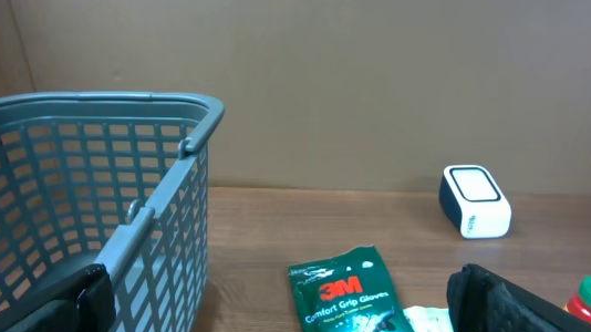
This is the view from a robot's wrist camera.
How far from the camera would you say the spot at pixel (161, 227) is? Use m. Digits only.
0.254

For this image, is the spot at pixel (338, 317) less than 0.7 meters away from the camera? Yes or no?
yes

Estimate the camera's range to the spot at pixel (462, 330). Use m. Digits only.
0.097

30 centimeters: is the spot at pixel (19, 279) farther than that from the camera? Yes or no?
yes

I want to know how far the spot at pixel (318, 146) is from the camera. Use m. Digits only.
0.749

